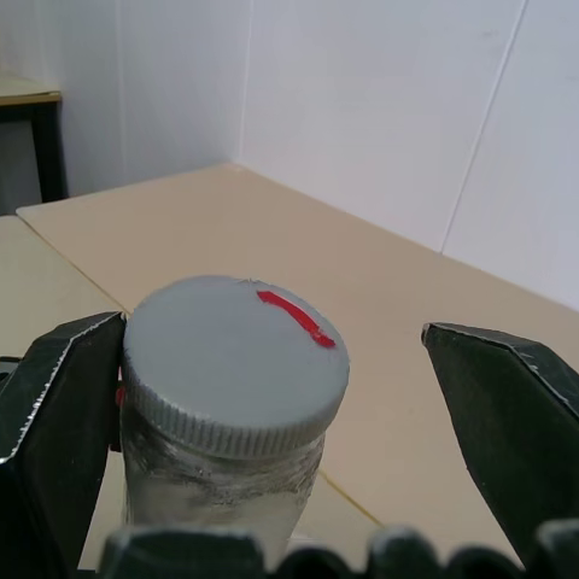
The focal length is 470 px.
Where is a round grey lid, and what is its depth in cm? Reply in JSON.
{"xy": [238, 368], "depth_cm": 8.0}
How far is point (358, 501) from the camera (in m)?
0.293
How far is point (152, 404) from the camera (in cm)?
7.3
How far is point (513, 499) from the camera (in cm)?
7.2
